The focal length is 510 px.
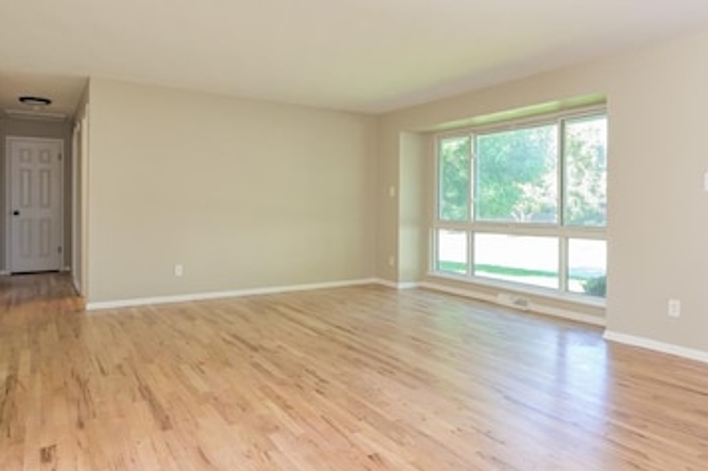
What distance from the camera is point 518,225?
557 centimetres

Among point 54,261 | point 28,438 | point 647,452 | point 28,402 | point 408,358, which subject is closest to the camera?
point 647,452

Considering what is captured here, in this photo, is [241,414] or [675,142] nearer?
[241,414]

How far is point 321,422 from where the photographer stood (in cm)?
264

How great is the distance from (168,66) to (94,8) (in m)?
1.44

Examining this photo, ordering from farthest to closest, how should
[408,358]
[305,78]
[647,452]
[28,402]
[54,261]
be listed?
[54,261]
[305,78]
[408,358]
[28,402]
[647,452]

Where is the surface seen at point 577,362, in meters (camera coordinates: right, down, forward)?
(1.59, 0.89, 3.50)

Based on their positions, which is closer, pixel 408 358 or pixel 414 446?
pixel 414 446

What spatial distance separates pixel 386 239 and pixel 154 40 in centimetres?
391

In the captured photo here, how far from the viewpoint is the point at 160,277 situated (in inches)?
234

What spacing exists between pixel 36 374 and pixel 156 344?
2.68ft

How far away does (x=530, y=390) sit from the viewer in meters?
2.99

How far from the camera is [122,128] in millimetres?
5642

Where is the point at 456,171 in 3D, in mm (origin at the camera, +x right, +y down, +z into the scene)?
(1368, -844, 6531)

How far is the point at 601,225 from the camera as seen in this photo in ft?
15.2

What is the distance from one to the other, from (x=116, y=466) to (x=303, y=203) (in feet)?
15.4

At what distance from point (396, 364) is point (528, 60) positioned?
278cm

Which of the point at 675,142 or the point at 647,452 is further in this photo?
the point at 675,142

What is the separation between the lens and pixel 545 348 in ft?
12.7

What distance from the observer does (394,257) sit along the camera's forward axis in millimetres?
6895

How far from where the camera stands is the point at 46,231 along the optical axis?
8490mm

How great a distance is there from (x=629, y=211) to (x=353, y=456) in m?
3.03

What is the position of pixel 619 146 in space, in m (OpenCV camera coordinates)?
(2.21, -0.75, 3.98)
